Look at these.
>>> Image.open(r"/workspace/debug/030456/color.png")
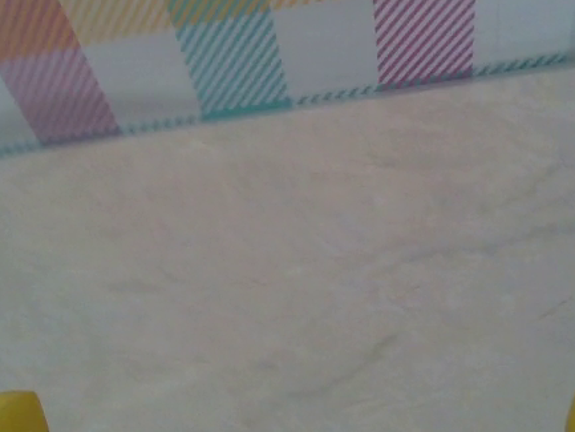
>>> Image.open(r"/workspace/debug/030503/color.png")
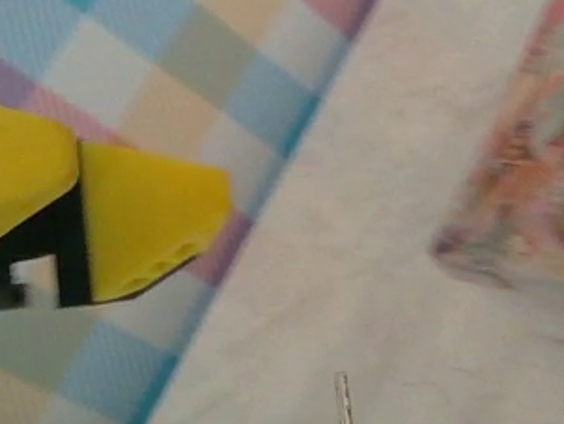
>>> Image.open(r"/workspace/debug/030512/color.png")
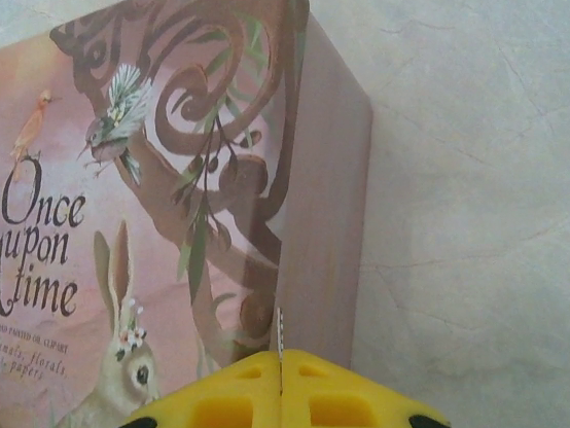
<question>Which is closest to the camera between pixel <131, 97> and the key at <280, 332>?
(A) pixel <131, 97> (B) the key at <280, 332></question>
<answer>(B)</answer>
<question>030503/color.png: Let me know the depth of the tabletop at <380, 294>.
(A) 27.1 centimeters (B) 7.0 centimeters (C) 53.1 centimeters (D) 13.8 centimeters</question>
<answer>(C)</answer>
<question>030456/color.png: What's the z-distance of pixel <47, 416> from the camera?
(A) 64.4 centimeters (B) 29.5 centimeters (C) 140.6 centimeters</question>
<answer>(B)</answer>
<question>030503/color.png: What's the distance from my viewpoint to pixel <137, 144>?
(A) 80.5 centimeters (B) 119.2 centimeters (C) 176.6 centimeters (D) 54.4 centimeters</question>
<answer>(A)</answer>
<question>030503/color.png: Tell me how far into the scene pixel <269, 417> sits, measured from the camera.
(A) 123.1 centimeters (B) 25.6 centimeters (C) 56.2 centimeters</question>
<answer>(C)</answer>
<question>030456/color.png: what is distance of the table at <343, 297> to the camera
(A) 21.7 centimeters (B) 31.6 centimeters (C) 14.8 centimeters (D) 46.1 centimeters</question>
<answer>(B)</answer>
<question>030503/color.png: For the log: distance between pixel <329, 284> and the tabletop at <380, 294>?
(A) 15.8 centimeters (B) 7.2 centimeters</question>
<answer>(B)</answer>
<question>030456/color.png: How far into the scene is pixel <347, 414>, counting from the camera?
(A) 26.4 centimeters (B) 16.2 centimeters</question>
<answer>(A)</answer>
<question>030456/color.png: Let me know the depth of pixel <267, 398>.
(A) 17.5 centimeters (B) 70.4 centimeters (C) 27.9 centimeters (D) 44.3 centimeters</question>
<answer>(C)</answer>
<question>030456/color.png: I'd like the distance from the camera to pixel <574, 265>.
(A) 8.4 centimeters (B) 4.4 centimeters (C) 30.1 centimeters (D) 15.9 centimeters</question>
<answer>(C)</answer>
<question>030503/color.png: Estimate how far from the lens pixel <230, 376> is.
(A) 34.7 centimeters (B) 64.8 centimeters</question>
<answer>(B)</answer>
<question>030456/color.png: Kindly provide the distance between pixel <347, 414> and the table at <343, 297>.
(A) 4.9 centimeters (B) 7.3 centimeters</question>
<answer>(B)</answer>
